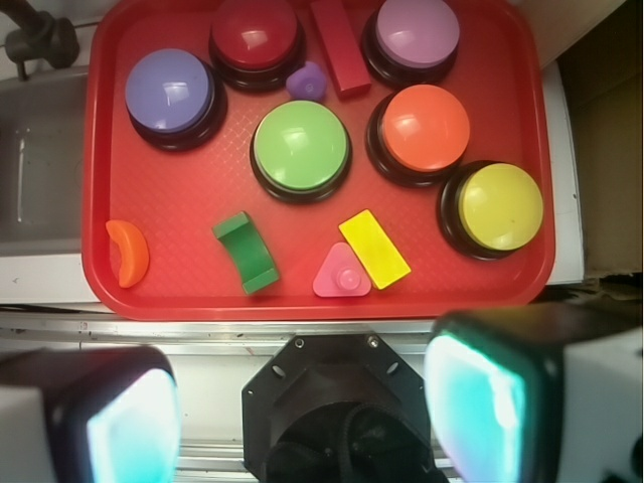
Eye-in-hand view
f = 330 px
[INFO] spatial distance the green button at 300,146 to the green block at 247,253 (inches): 3.6
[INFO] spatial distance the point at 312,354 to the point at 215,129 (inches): 8.0
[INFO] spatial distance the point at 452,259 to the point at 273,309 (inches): 6.2
